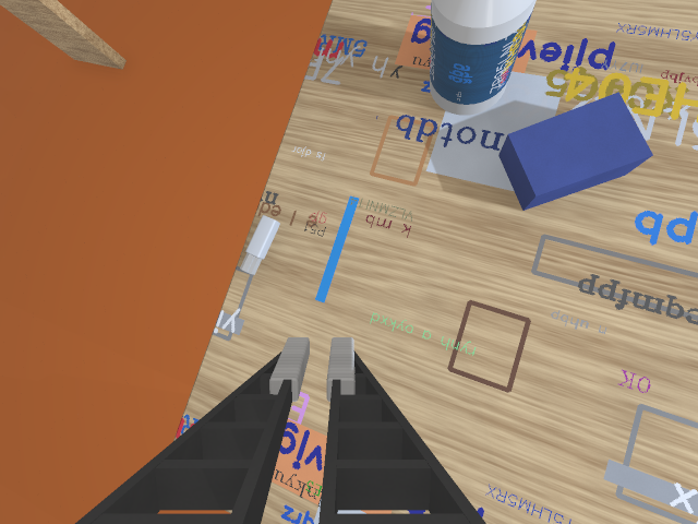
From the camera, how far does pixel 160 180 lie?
1268 mm

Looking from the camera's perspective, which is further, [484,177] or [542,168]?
[484,177]

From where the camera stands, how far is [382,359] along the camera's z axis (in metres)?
0.274

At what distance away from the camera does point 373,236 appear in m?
0.290

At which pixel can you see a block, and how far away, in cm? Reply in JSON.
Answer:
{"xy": [573, 152], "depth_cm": 23.7}

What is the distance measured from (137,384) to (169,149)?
811 mm

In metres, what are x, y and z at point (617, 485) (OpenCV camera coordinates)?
(0.173, 0.144, 0.231)

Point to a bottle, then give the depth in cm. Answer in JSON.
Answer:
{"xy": [474, 50], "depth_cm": 22.0}

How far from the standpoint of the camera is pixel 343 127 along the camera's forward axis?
0.311m

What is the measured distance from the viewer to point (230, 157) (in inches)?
48.15

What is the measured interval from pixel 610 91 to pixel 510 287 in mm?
167

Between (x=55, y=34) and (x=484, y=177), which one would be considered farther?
(x=55, y=34)

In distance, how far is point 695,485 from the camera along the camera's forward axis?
0.223 m

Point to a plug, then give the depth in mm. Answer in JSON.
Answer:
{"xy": [260, 243], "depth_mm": 297}

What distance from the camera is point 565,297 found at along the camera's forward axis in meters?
0.254

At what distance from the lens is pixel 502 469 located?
246mm

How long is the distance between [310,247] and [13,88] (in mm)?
1945

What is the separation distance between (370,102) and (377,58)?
0.041 metres

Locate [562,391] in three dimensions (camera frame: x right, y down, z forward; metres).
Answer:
(0.146, 0.089, 0.246)

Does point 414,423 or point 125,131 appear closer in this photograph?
point 414,423
